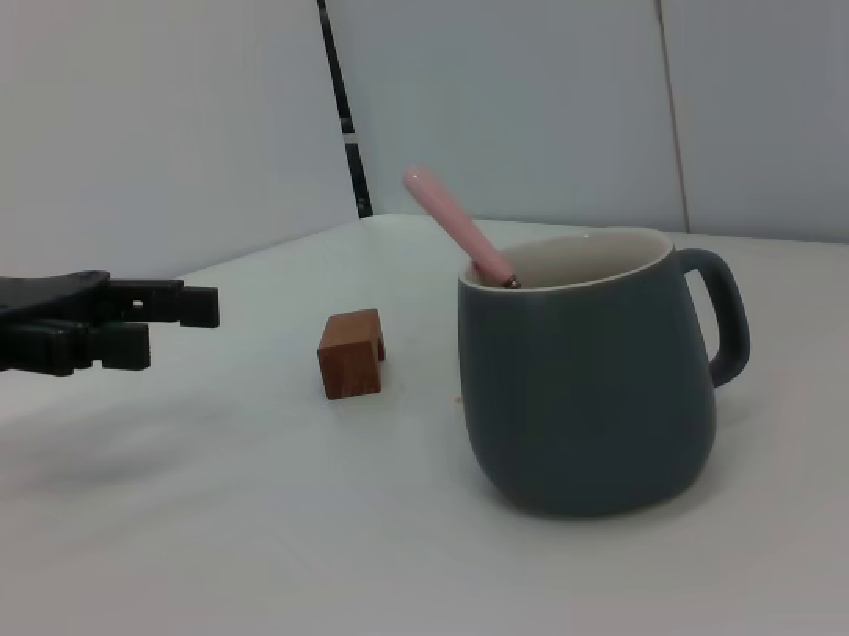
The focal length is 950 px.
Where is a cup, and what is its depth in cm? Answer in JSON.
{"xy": [592, 371], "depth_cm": 32.2}
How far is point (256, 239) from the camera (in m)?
0.965
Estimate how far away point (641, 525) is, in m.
0.339
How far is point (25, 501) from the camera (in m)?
0.464
